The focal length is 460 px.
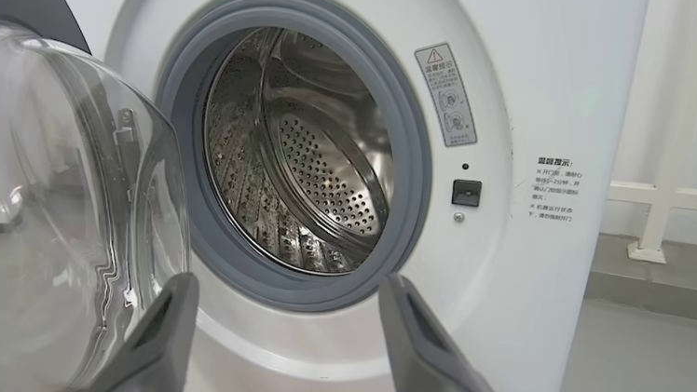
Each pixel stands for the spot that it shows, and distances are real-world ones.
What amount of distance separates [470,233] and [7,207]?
34.0cm

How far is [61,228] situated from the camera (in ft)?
0.894

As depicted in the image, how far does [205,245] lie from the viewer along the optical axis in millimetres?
541

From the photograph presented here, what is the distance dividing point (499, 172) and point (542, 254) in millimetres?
69

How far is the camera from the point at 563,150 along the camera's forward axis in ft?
1.123

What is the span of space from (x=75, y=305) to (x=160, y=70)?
11.55 inches

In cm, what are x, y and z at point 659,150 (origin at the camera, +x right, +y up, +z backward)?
(66.3, 9.8, -109.8)

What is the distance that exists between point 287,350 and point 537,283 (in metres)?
0.290

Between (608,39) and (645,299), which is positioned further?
(645,299)

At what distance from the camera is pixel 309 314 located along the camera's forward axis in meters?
0.509

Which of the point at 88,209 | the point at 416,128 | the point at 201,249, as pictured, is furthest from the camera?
the point at 201,249

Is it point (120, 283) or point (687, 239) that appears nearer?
point (120, 283)

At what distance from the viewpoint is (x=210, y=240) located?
0.548 metres

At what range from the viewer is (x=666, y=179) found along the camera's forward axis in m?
1.054

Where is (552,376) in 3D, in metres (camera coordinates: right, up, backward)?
(0.162, -0.146, -0.393)

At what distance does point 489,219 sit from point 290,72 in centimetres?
46.2

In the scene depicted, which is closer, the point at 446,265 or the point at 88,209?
the point at 88,209

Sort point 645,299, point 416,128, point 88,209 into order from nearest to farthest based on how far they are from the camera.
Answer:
point 88,209, point 416,128, point 645,299

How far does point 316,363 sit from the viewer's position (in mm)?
518

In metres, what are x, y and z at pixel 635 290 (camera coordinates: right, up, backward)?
(0.607, -0.205, -1.076)

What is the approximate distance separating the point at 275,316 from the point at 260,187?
0.278m

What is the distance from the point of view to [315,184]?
2.650ft

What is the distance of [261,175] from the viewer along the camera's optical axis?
2.516ft
